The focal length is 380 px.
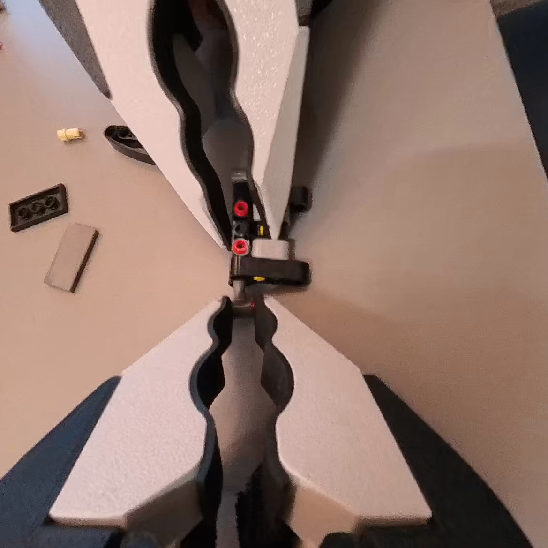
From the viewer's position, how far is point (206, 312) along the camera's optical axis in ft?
0.391

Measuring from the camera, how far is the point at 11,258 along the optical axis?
7.27 inches

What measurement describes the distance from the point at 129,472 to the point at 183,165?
4.19 inches

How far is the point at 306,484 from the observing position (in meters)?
0.063

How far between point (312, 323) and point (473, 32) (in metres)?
0.139

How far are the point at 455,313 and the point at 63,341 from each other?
163 mm

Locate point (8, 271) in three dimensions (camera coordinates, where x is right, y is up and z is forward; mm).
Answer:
(-134, 0, 182)

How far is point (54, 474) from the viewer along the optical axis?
0.061 metres

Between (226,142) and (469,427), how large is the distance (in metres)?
0.155

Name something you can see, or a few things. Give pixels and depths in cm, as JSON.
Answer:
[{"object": "small cream pin", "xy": [71, 133], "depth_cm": 20.0}]

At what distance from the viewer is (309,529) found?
6.3cm

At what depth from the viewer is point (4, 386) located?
159 mm

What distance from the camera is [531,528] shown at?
4.42 inches

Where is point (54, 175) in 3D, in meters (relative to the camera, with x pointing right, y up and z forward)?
(-0.115, 0.049, 0.199)

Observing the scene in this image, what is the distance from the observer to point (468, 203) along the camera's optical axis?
0.157 metres
